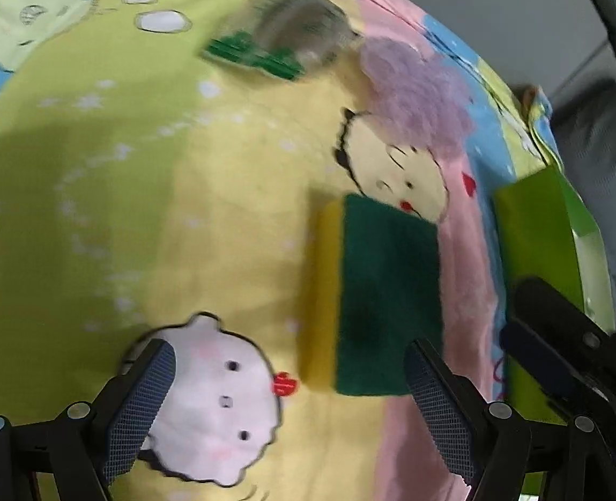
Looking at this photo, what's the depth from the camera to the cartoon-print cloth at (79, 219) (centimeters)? 11.4 cm.
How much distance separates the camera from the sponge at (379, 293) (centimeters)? 14.3 cm.
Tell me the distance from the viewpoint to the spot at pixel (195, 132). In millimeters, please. 154 mm.
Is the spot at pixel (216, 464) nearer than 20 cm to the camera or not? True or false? True.
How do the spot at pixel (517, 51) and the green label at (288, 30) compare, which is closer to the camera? The green label at (288, 30).
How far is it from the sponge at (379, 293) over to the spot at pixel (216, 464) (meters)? 0.102 m.
